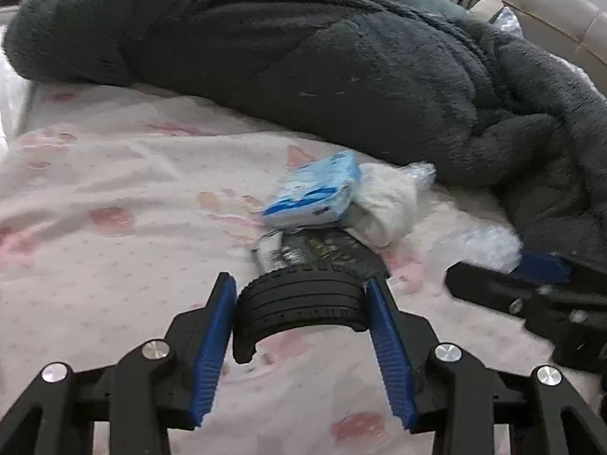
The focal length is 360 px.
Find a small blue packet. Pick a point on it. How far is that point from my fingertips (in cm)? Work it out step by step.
Where the fingertips would meet: at (301, 287), depth ≈ 13.1 cm
Small blue packet: at (317, 192), depth ≈ 23.6 cm
Forward = object depth − fingertip depth = 23.6 − 13.1 = 10.5 cm
Right of the fingertips ≈ 1.1 cm
Down from the fingertips ≈ -3.6 cm
Distance = √(forward² + right² + down²) = √(10.5² + 1.1² + (-3.6)²) = 11.2 cm
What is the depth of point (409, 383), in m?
0.070
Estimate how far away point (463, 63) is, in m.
0.378
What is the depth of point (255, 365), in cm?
15.9
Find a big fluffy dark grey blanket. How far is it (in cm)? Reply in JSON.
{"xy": [227, 21], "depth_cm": 31.3}
